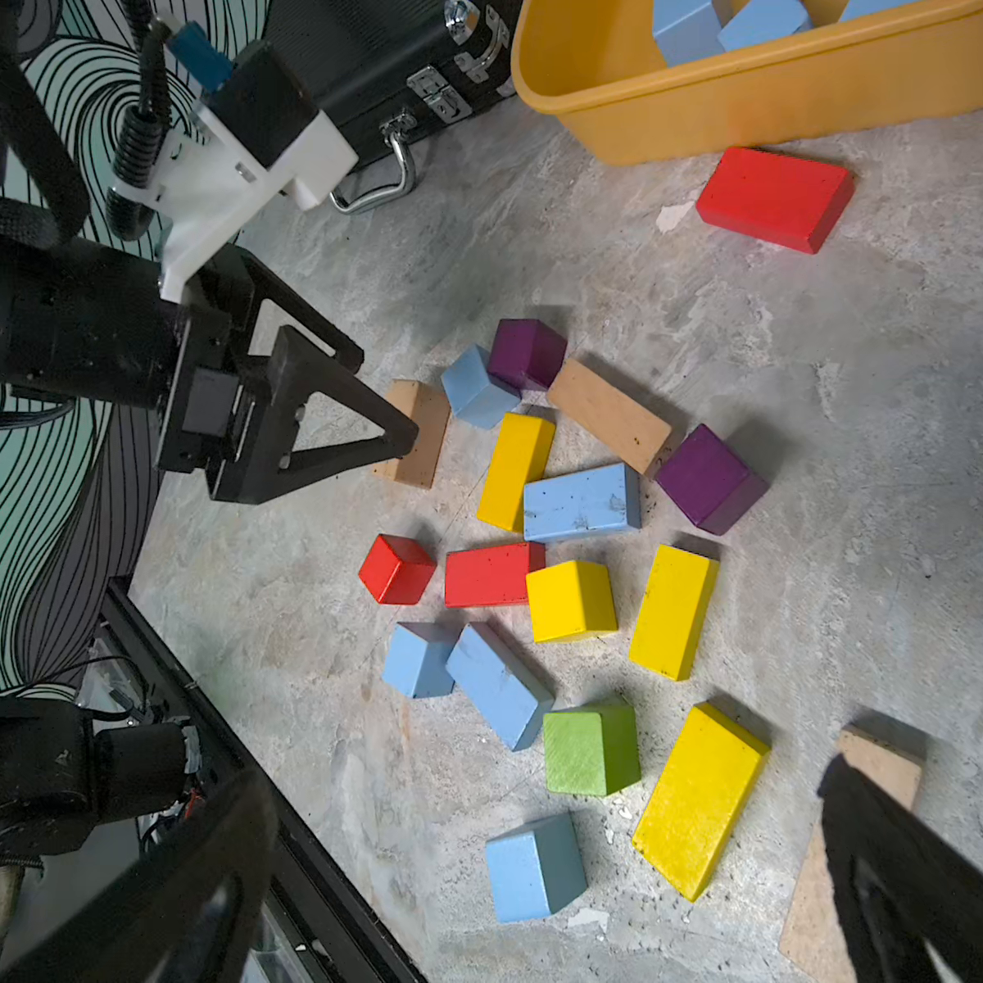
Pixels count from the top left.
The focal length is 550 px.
**If this photo were cropped to just its left half, would most of the purple cube near (713,486) survive the crop?**
no

**Is the left half of the image free of the yellow bar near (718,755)?**
yes

**If you covered the left half of this photo with your hand, would most of the purple cube near (713,486) still be visible?**
yes

**Which way should the gripper move sideways to bump into the yellow bar, left or right, from the camera's view?**
right

